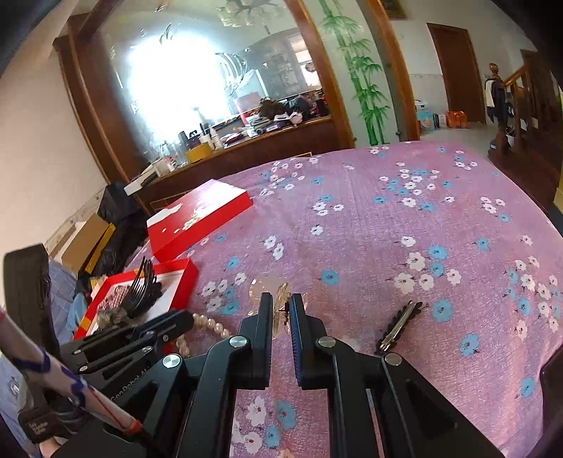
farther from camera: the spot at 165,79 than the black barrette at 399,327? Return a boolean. true
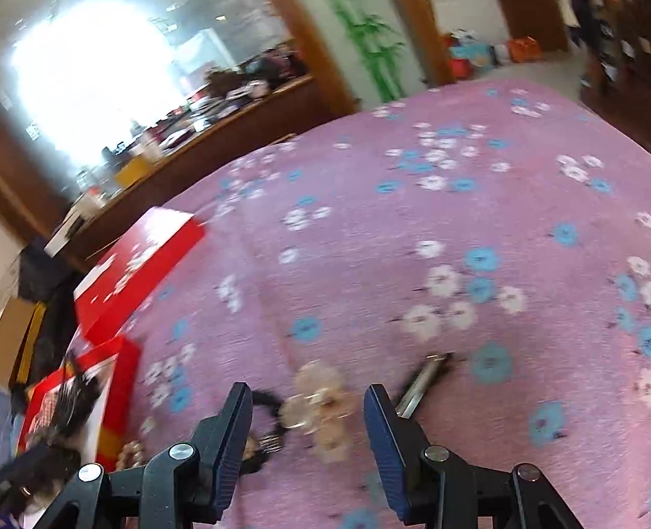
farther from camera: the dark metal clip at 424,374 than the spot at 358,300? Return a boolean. false
